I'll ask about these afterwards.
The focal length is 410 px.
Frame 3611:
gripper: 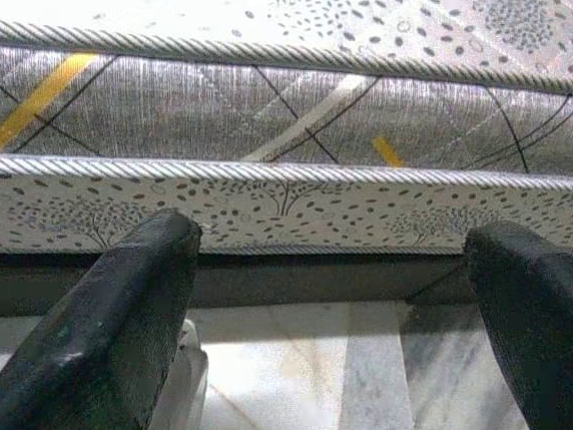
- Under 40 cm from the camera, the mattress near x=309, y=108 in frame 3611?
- yes
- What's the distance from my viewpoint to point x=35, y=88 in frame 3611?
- 21.5 cm
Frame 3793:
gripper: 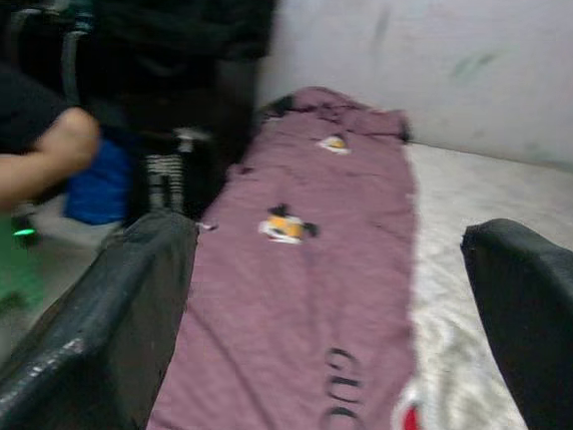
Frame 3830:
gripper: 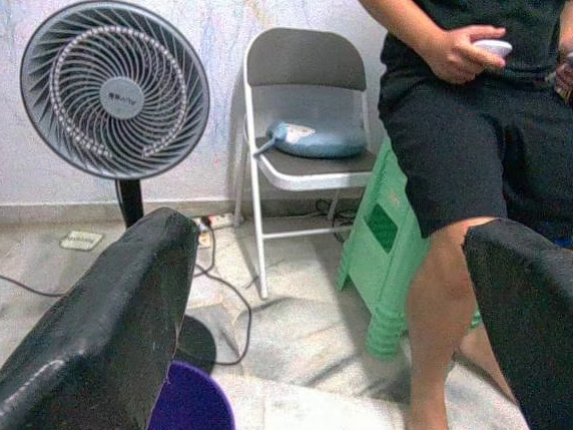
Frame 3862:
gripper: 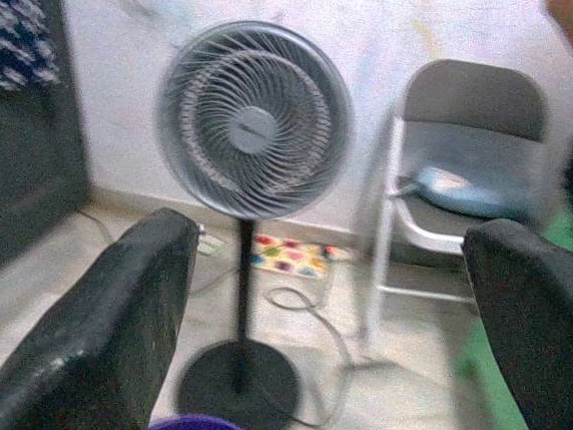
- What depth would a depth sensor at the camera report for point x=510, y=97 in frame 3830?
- 77.6 cm
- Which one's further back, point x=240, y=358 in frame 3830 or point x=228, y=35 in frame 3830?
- point x=228, y=35 in frame 3830
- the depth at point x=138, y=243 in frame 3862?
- 7.6 cm
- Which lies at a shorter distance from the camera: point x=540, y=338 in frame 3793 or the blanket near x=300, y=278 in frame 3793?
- point x=540, y=338 in frame 3793
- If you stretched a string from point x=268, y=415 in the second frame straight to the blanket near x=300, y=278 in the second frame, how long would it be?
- 26.1 cm
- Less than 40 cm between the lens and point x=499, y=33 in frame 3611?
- yes
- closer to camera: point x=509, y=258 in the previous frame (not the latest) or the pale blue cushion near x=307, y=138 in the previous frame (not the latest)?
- point x=509, y=258 in the previous frame (not the latest)
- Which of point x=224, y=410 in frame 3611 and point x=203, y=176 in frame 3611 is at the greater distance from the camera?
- point x=224, y=410 in frame 3611
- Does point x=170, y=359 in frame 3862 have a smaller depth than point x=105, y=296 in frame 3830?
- no
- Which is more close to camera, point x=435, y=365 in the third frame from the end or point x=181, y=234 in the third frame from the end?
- point x=181, y=234 in the third frame from the end
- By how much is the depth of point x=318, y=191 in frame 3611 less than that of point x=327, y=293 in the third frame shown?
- 93.6 cm
